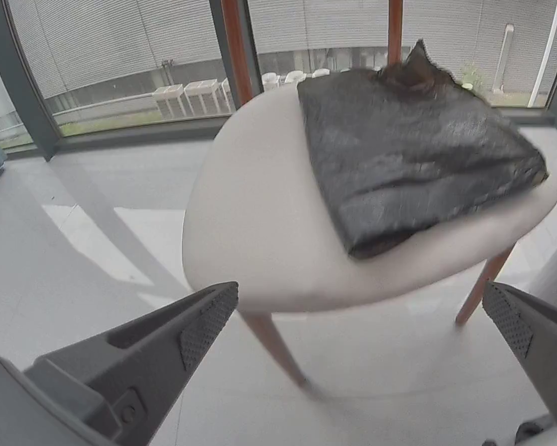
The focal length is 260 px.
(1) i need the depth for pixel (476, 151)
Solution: Roughly 181 mm
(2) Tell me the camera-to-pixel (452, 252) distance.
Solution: Roughly 179 mm
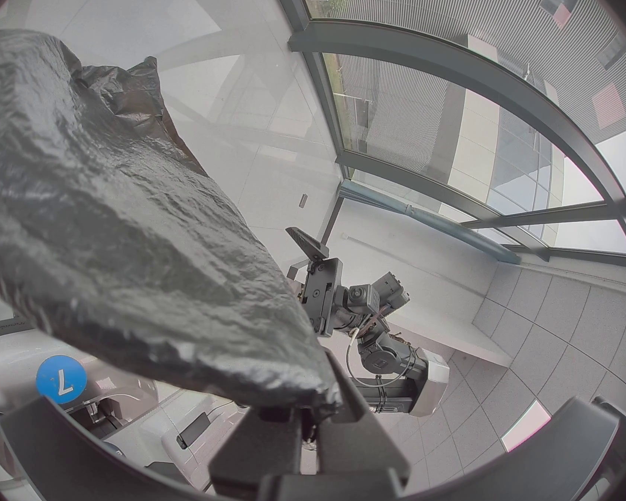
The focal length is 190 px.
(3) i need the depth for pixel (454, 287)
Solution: Roughly 2532 mm
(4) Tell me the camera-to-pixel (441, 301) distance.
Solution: Roughly 2577 mm
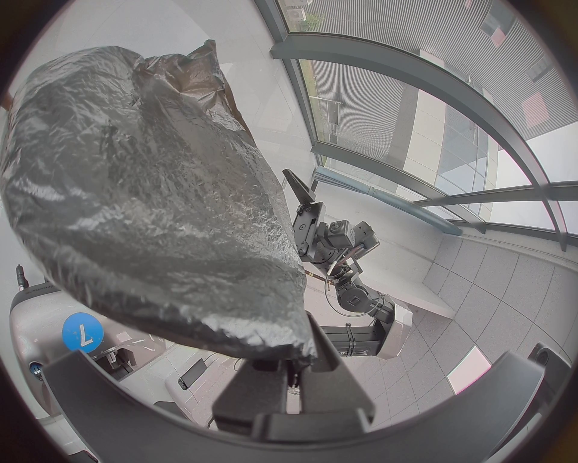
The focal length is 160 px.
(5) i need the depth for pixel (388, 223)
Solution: Roughly 2553 mm
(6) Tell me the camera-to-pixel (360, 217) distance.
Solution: Roughly 2671 mm
